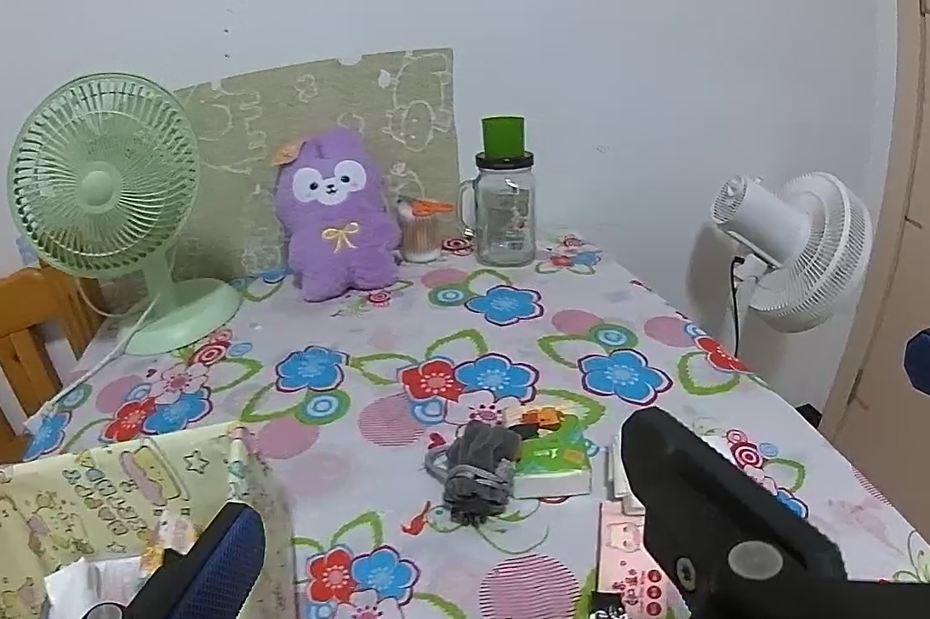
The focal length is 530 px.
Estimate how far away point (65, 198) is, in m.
0.38
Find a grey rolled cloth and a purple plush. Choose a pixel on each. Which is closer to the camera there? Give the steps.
Grey rolled cloth: pixel (478, 465), depth ≈ 30.9 cm
Purple plush: pixel (338, 223), depth ≈ 58.5 cm
Compare the depths: 30.9 < 58.5
Closer: grey rolled cloth
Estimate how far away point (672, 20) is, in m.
0.66
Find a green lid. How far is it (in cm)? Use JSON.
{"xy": [504, 139], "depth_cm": 57.9}
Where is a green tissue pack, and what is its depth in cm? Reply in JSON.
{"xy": [556, 462], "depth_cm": 32.7}
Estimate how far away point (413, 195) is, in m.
0.72
